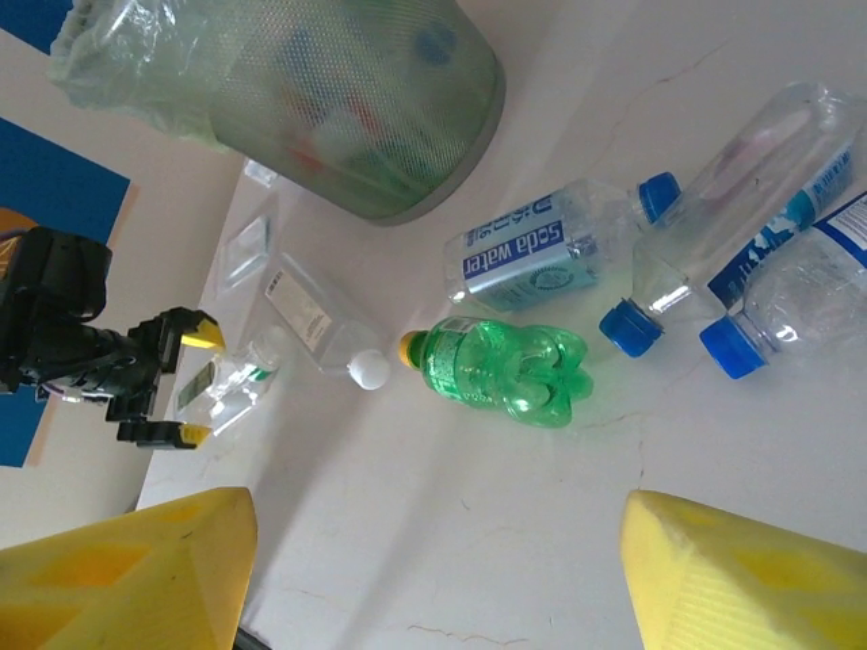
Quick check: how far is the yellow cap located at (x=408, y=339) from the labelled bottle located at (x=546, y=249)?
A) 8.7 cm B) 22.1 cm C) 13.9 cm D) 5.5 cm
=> C)
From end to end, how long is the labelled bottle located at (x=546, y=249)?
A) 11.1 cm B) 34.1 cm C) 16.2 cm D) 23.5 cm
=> C)
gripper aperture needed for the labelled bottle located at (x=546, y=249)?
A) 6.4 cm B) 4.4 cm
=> A)
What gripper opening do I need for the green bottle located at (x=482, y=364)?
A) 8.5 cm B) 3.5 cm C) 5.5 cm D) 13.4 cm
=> C)
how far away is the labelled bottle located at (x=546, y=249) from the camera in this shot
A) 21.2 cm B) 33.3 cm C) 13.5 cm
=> B)
